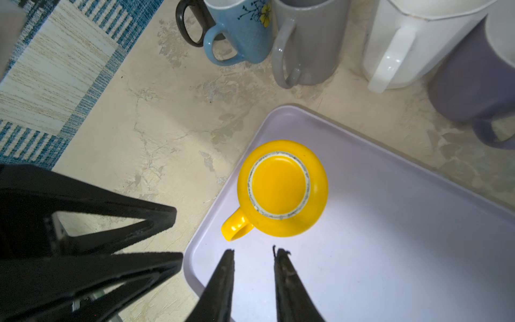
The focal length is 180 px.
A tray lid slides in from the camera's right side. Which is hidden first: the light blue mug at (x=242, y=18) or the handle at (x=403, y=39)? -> The handle.
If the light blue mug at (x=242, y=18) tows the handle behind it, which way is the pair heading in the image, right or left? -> Left.
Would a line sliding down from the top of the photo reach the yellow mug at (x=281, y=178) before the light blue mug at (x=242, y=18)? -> No.
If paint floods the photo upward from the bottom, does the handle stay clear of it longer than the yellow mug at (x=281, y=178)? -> Yes.
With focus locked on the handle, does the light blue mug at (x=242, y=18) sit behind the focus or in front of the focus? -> Behind the focus.
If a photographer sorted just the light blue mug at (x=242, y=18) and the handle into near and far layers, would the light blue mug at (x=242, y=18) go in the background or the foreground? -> The background.
